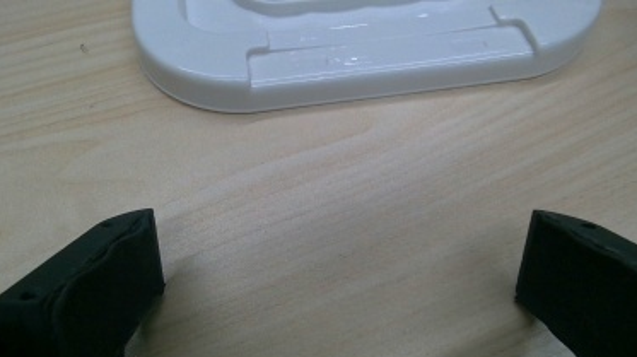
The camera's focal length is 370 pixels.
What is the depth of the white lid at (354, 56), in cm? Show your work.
Real span ≈ 14.6 cm
Edge pixels: (140, 56), (574, 56)
Span in the image = 574 - 140 = 434 px
Distance from the camera = focal length · real span / span in the image = 370 · 14.6 / 434 = 12.4 cm
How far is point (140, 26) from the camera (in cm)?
12.2
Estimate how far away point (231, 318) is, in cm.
9.4
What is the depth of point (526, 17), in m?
0.123
